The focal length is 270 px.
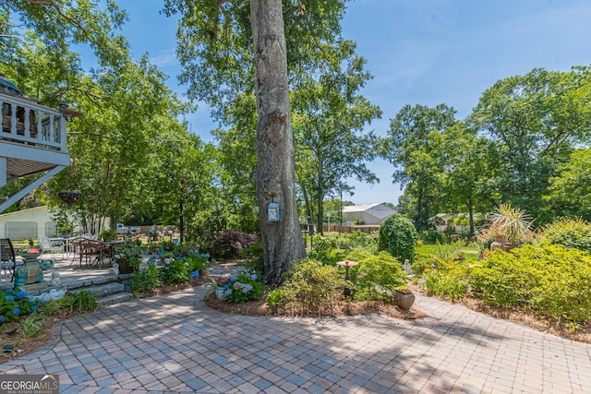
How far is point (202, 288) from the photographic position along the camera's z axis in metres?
6.36

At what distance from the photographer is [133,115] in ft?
30.8

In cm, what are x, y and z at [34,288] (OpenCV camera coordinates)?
(-480, 168, 492)

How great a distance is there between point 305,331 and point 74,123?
40.2 ft

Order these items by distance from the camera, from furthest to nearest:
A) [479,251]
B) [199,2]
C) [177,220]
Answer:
1. [177,220]
2. [479,251]
3. [199,2]

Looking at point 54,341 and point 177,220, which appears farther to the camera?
point 177,220

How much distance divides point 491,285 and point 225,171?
40.7 feet

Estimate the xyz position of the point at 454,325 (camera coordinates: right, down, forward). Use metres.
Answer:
(2.52, 2.03, 4.23)

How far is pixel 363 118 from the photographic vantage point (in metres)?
18.4

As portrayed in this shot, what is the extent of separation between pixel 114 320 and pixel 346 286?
12.9ft

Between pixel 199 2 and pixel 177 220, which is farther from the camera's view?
pixel 177 220

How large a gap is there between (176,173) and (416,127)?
22.0 m

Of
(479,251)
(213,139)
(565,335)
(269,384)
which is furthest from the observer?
(213,139)

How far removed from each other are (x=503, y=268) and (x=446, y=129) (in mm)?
18952

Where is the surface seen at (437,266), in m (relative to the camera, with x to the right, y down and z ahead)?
(3.83, 1.87, 7.23)

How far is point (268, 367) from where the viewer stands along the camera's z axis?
2832 mm

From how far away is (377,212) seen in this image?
4269cm

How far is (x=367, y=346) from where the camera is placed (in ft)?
11.1

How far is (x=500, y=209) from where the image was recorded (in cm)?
897

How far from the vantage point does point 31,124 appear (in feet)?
15.7

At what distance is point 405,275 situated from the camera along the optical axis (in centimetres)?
518

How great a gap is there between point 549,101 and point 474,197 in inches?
262

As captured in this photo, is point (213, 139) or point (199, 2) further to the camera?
point (213, 139)
